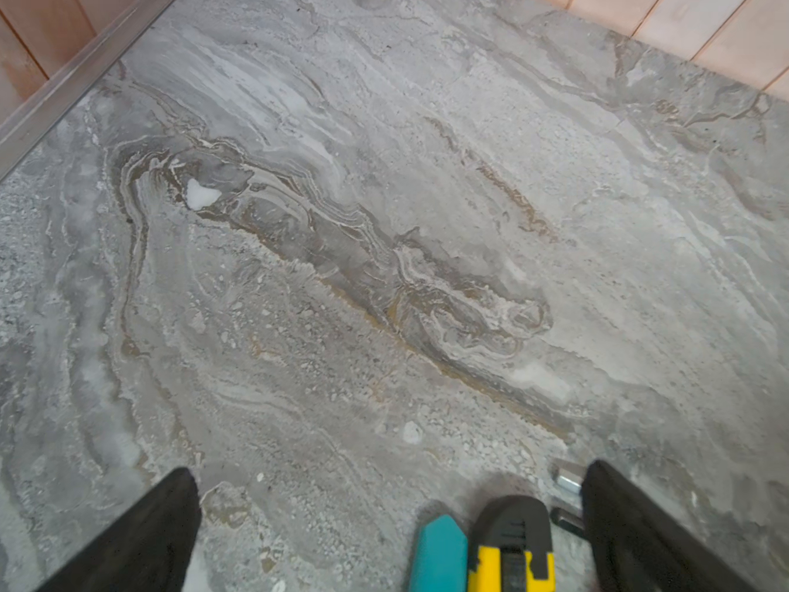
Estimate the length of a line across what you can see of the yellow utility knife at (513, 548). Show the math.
True size ≈ 4.0 cm
Edge pixels: (469, 548), (552, 548)
Size in pixels = 552 - 469 = 83 px
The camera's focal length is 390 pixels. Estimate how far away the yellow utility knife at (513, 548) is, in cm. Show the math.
Distance from the camera = focal length * true size / size in pixels = 390 * 4.0 / 83 = 18.8 cm
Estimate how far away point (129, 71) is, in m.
0.275
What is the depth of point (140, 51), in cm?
28.3
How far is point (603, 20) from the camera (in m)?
0.398
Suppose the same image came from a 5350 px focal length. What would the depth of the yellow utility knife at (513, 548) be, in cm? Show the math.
Distance from the camera = focal length * true size / size in pixels = 5350 * 4.0 / 83 = 257.8 cm
